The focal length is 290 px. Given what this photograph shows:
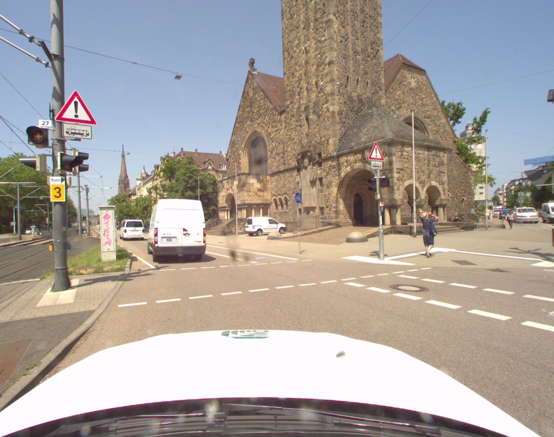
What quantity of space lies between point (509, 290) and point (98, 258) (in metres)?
12.8

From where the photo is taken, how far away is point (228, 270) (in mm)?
9566

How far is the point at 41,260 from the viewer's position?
11.8 meters

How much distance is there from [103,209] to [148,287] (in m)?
5.30

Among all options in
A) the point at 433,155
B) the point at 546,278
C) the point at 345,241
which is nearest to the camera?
the point at 546,278

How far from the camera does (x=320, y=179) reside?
28.5 m

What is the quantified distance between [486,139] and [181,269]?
68.3 meters

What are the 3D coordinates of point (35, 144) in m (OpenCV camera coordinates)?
(-5.32, -1.60, 5.86)

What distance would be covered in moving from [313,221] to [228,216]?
44.7 ft

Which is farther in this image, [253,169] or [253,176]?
[253,169]

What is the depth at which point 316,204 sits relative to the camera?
28618mm

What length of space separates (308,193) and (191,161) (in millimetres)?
24978

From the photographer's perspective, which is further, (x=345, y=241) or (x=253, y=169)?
(x=253, y=169)

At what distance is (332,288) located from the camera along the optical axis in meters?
7.07

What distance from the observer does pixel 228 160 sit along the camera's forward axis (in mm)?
44126

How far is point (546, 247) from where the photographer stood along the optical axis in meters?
14.3

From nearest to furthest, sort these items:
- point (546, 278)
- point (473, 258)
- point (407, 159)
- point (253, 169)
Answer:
1. point (546, 278)
2. point (473, 258)
3. point (407, 159)
4. point (253, 169)

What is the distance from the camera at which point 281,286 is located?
7.20 meters

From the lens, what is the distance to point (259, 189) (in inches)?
1346

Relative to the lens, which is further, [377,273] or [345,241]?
[345,241]

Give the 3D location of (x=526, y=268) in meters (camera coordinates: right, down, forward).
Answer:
(7.78, 1.56, 10.38)

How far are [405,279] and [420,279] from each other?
416 millimetres

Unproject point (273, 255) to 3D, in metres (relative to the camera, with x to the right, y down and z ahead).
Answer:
(-0.25, 1.76, 14.34)
